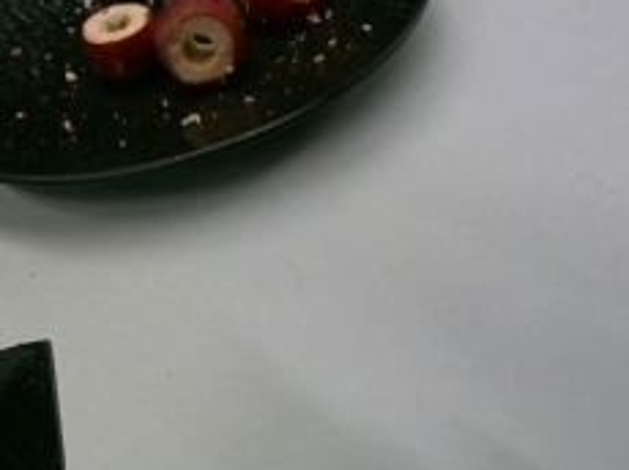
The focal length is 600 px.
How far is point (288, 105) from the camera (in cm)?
17.5
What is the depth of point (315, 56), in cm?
20.0
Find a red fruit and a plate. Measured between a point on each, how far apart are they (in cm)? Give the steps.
Red fruit: at (201, 34), depth ≈ 19.4 cm
Plate: at (6, 107), depth ≈ 21.3 cm
Gap in the image plane ≈ 7.5 cm
Depth gap = 21.3 - 19.4 = 1.9 cm
Distance = sqrt(gap in the image plane^2 + depth gap^2) = sqrt(7.5^2 + 1.9^2) = 7.7 cm
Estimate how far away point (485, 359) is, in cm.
14.3
